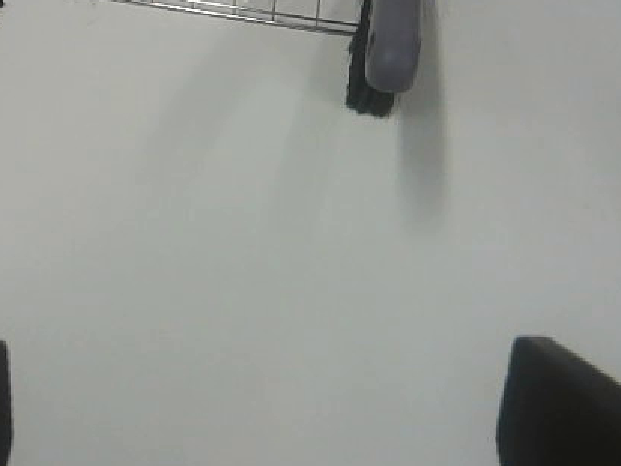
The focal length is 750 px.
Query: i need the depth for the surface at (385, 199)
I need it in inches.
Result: 20
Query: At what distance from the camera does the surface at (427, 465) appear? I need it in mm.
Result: 382
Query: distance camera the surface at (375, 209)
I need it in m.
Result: 0.50
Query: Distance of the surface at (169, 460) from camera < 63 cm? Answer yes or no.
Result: yes
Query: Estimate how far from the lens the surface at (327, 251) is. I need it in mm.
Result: 467
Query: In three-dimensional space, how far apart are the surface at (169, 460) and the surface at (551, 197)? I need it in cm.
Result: 31
